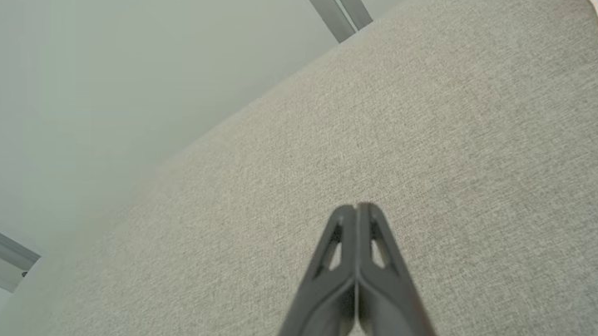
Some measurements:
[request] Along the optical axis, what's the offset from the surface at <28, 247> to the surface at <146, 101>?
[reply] about -27.3 centimetres
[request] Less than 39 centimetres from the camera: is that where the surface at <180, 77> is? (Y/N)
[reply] N
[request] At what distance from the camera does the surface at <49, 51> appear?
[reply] about 80.2 centimetres
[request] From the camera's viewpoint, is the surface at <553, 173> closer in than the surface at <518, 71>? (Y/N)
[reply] Y
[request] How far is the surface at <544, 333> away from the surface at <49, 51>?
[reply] about 90.1 centimetres
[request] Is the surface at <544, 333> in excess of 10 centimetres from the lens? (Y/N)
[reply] Y
